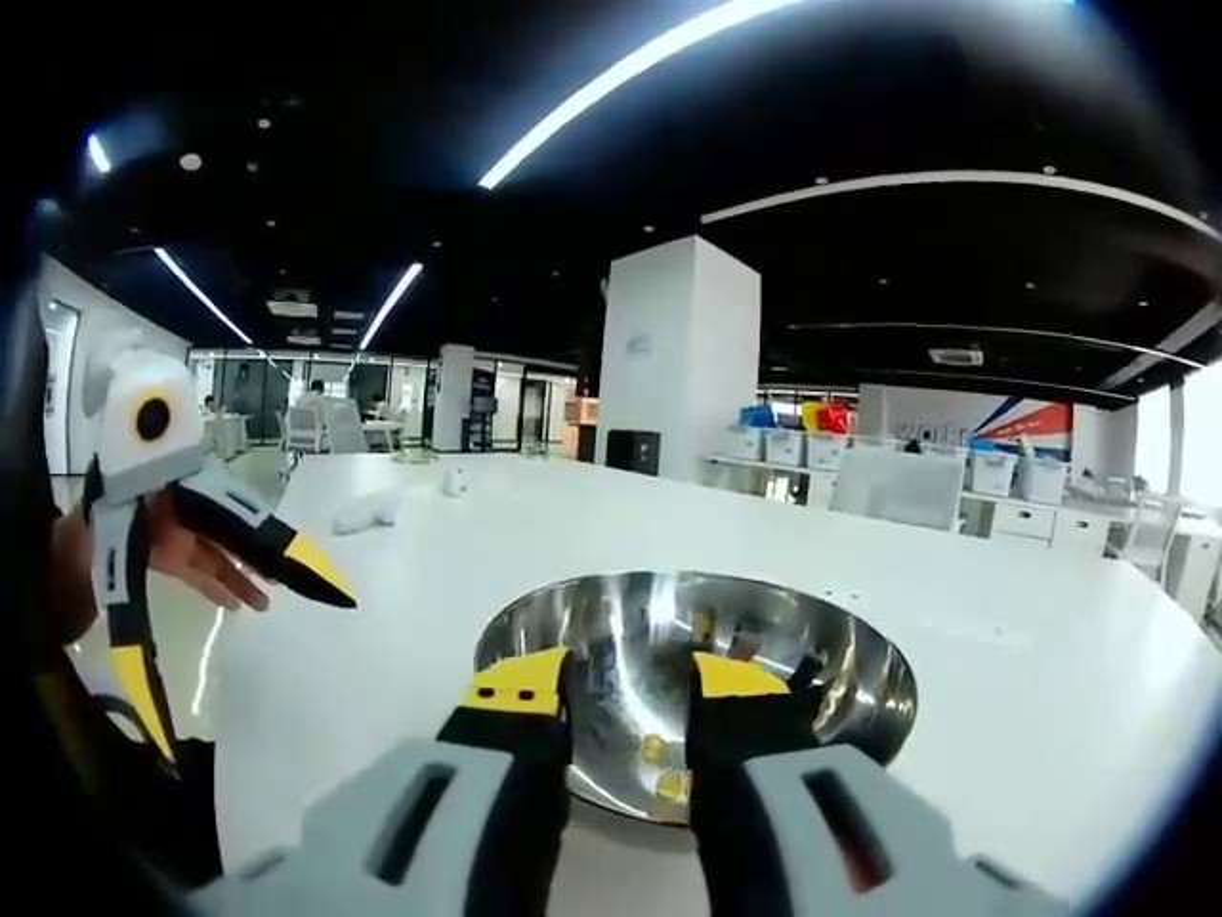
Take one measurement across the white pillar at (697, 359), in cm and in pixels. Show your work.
Actual size ~ 134.7 cm
Edges: (604, 352), (756, 364)
Apparent size = sqrt((756 - 604)**2 + (364 - 352)**2) = 152 px
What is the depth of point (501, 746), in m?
0.059
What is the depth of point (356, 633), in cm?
26.3
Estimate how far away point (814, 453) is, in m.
2.283
